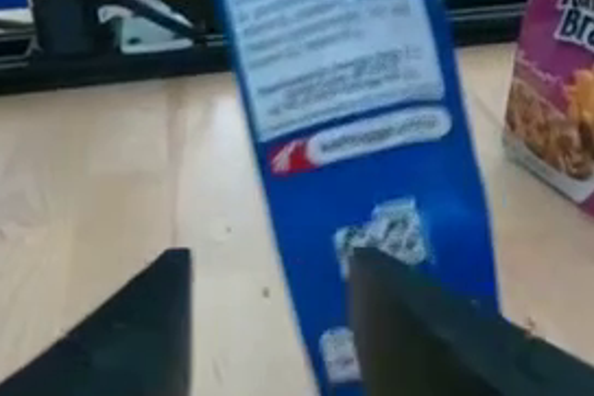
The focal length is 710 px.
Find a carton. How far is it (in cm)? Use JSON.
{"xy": [350, 86], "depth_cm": 12.6}
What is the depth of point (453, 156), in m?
0.128
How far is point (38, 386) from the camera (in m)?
0.064
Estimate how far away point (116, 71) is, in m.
0.485
